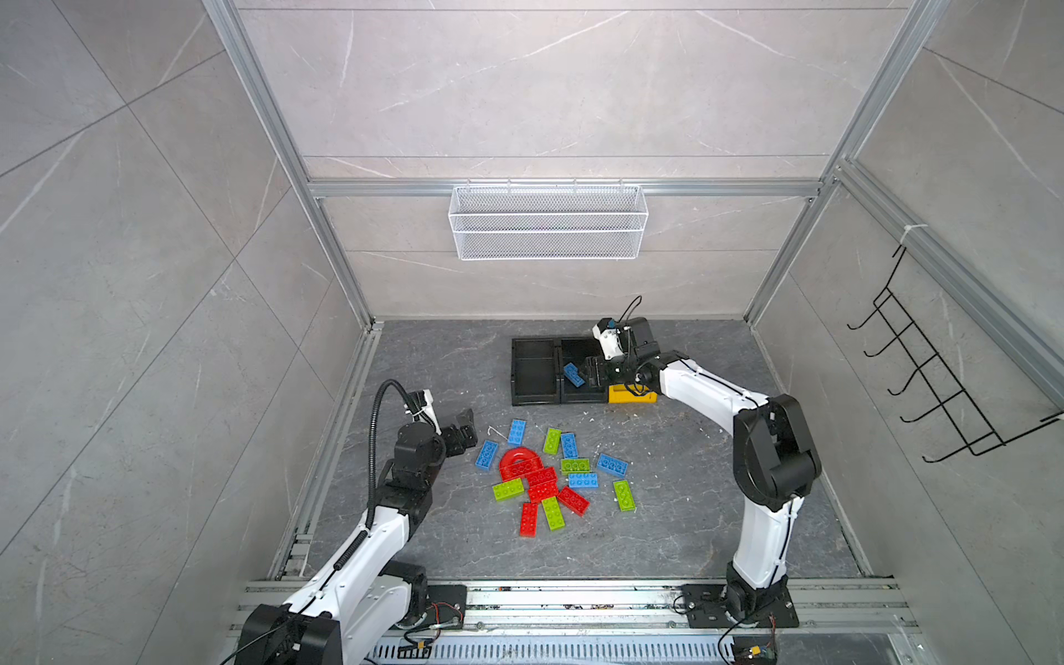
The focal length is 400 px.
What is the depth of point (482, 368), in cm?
111.6
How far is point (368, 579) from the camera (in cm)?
50.5
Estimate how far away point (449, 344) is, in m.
1.17
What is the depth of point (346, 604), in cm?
45.0
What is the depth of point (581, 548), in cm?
82.2
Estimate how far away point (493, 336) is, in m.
1.19
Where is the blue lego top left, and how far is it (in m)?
(516, 437), 0.958 m
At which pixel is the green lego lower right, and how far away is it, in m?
(625, 499), 0.877 m
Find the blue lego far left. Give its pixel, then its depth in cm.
(486, 455), 93.1 cm
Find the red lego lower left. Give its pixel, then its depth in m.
(528, 521), 0.837 m
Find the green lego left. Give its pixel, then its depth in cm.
(512, 488), 88.1 cm
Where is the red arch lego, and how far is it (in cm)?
(515, 463), 92.3 cm
